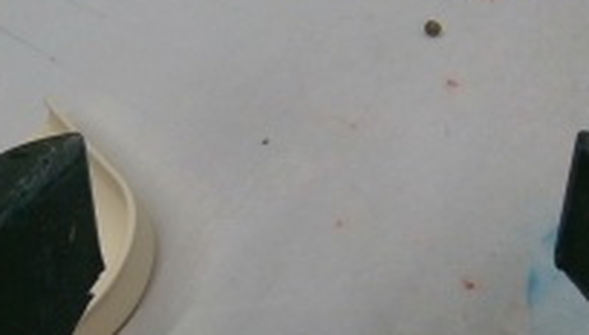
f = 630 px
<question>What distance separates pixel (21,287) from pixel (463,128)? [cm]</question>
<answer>My estimate is 14.4 centimeters.</answer>
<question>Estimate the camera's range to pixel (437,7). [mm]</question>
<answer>Estimated at 228 millimeters.</answer>
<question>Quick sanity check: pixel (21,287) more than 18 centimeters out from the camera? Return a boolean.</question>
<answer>False</answer>
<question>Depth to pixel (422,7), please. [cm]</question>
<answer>23.0 centimeters.</answer>
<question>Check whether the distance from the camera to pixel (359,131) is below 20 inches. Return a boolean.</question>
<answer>True</answer>
